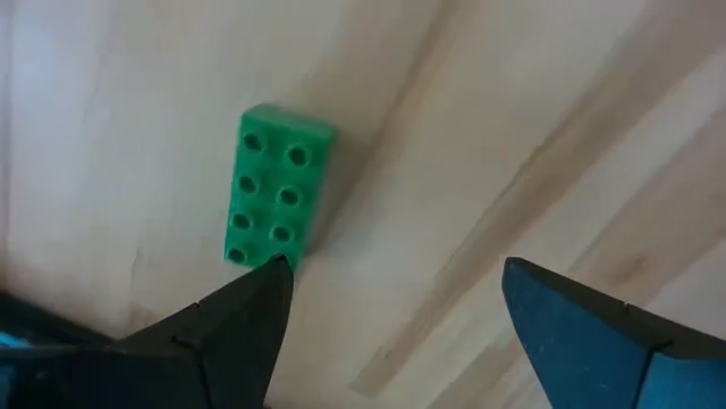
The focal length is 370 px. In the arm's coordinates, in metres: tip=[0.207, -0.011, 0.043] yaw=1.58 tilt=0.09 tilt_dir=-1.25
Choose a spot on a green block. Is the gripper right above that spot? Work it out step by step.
Green block: pixel (278, 186)
Where the gripper would land: (400, 214)
Gap right in the image ≈ -0.042 m
Gap up in the image ≈ 0.019 m
Image right, in the arm's axes = (cos(yaw), sin(yaw)) = (cos(1.58), sin(1.58)) = (-0.009, 1.000)
Image up, in the arm's axes = (-sin(yaw), cos(yaw)) = (-1.000, -0.009)
Move = gap right · image right + gap up · image up = -0.042 · (-0.009, 1.000) + 0.019 · (-1.000, -0.009) = (-0.019, -0.042) m
Target = tip + move = (0.207, -0.011) + (-0.019, -0.042) = (0.188, -0.053) m
Distance to move = √((-0.019)² + (-0.042)²) = 0.046 m
Lined up (within 0.02 m)? 0.046 ≥ 0.02, so no
